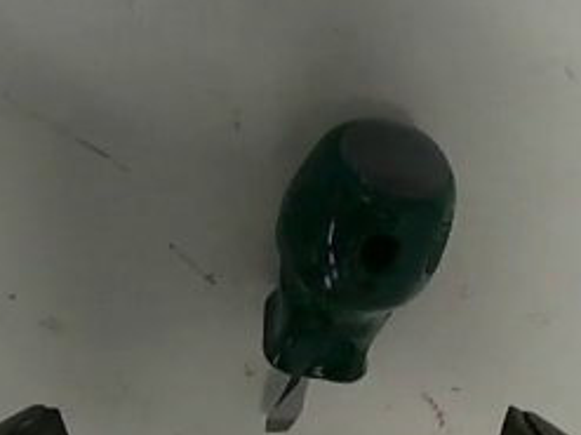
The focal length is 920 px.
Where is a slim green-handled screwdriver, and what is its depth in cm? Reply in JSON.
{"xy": [370, 203], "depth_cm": 16.9}
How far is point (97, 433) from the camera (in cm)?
25.4
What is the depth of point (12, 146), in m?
0.192
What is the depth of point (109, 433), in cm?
25.4
